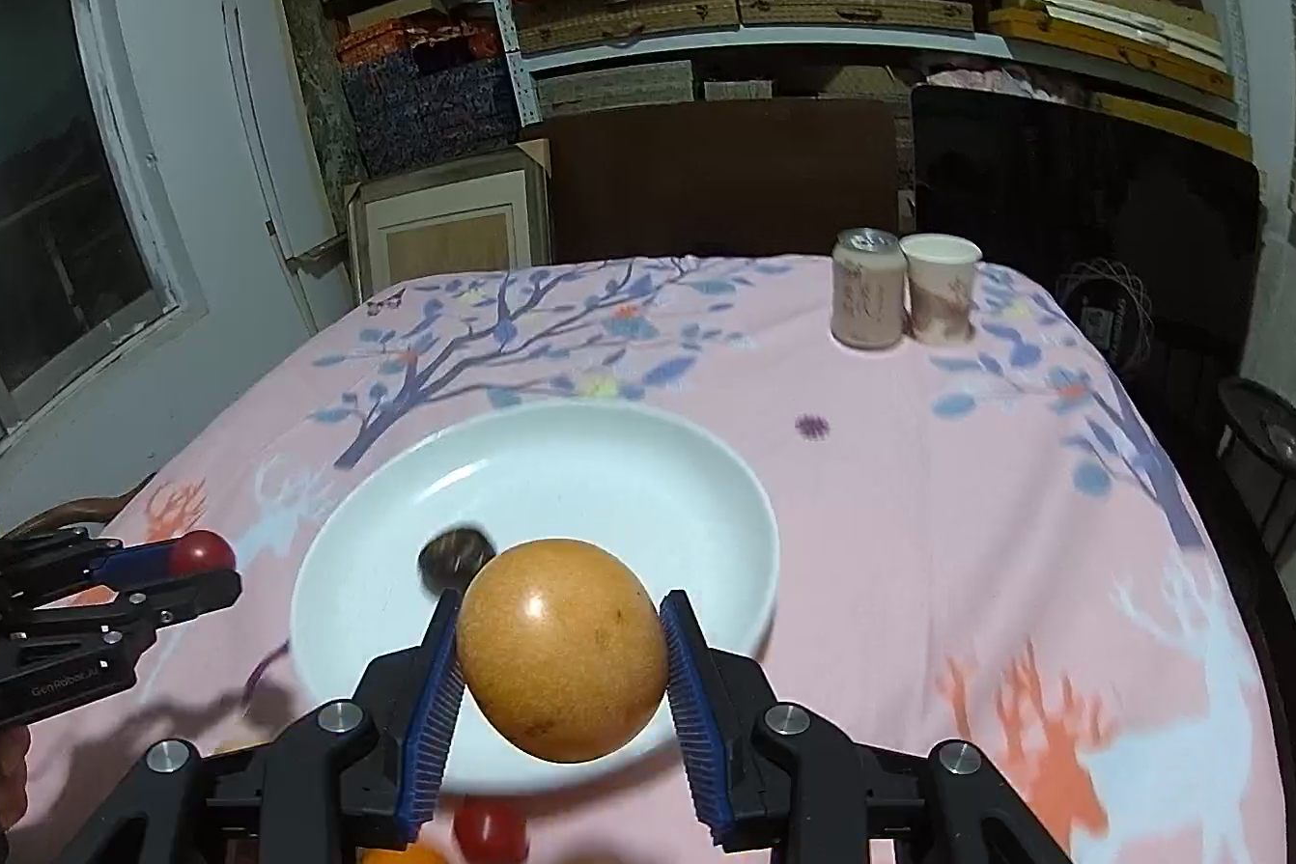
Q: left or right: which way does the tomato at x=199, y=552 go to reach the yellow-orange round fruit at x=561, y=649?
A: Right.
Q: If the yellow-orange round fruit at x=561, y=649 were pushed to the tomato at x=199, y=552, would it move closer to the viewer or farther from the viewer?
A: Farther.
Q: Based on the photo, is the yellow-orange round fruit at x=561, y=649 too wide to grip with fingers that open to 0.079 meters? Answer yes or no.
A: No.
